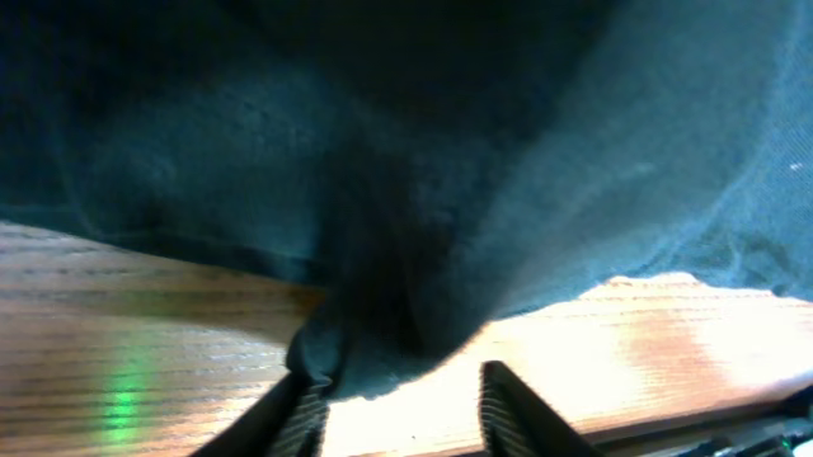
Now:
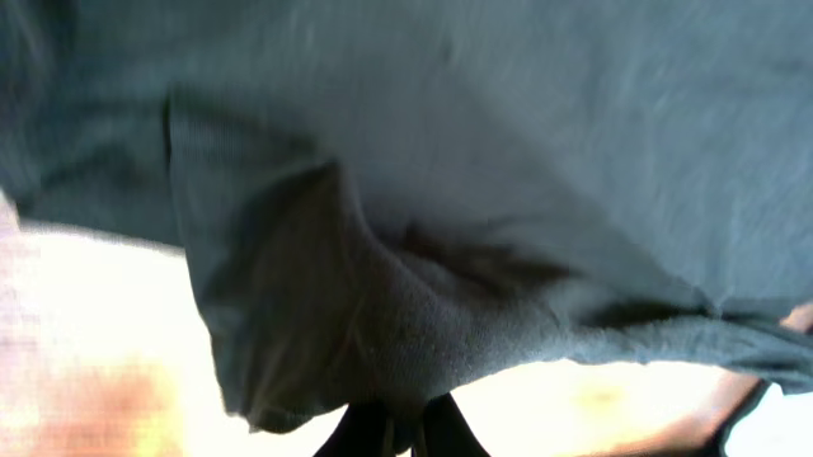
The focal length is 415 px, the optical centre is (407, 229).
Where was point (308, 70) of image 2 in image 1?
out of view
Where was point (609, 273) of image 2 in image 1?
out of view
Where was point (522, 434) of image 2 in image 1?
[639, 398]
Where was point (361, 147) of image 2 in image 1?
out of view
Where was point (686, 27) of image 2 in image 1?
out of view
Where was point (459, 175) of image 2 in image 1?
out of view
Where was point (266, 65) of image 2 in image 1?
out of view
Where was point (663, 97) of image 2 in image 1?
out of view
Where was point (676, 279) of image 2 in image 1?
out of view
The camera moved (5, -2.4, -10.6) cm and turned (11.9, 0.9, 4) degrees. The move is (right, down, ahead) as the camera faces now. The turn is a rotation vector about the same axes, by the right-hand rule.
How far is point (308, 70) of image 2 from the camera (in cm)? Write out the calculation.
Match in image 1: out of view, so can't triangulate
Depth by eye ≈ 13.2 cm
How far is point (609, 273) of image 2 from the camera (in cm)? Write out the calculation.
Match in image 1: out of view, so can't triangulate
Depth by eye ≈ 24.1 cm
